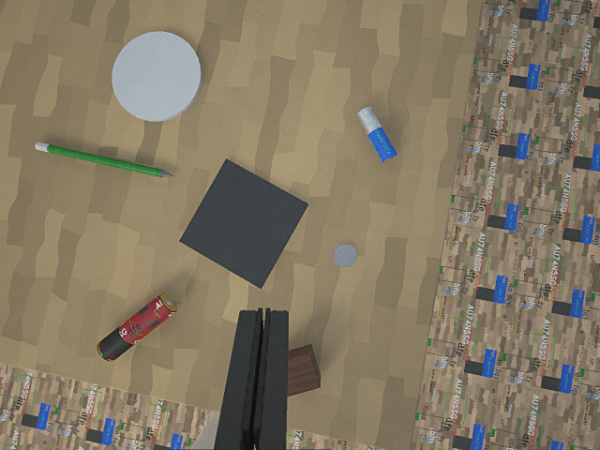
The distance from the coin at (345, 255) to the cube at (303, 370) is 10.2 cm.
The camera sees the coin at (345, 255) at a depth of 31.6 cm.
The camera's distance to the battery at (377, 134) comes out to 30.8 cm.
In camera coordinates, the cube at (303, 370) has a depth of 28.6 cm.
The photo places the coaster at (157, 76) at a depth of 33.6 cm.
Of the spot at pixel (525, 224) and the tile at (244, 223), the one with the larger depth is the spot at pixel (525, 224).
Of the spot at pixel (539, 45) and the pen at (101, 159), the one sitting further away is the spot at pixel (539, 45).
